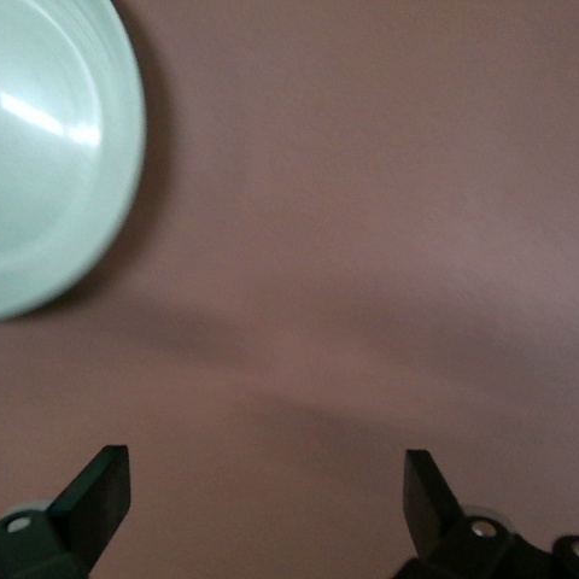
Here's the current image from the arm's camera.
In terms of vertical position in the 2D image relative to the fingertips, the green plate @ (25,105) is further up.
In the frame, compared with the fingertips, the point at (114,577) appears lower.
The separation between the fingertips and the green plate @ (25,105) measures 21.6 cm.
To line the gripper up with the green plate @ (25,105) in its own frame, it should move 12.8 cm left and 15.2 cm up.
